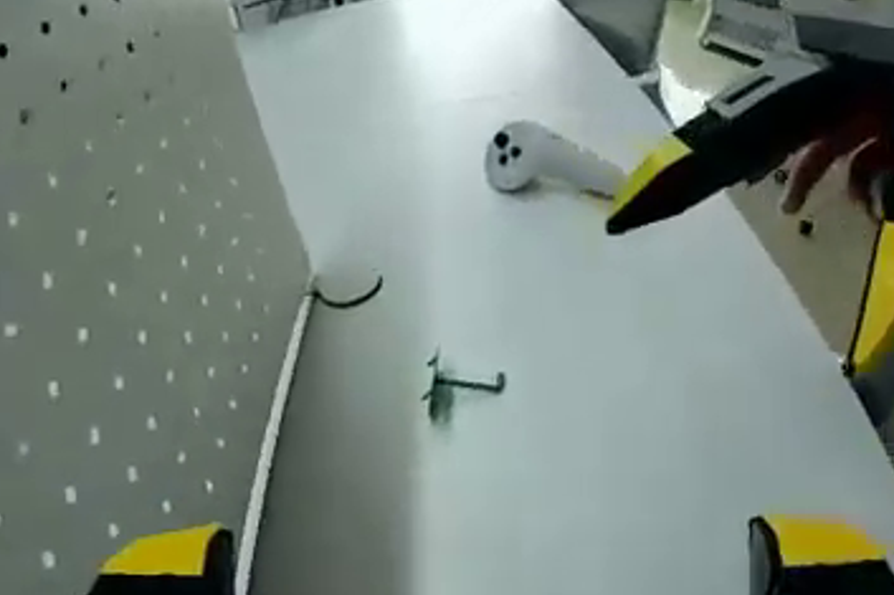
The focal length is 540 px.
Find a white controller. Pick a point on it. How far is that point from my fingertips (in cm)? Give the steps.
Where the fingertips would meet: pixel (478, 488), depth ≈ 12.4 cm
White controller: pixel (522, 155), depth ≈ 46.3 cm
Ahead = object depth − fingertip depth = 46.3 − 12.4 = 33.9 cm
Right of the fingertips ≈ 3.2 cm
Down from the fingertips ≈ -16.2 cm
Distance = √(ahead² + right² + down²) = √(33.9² + 3.2² + (-16.2)²) = 37.7 cm
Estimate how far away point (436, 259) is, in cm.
41.8
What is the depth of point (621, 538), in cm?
23.1
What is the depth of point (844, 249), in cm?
144.3
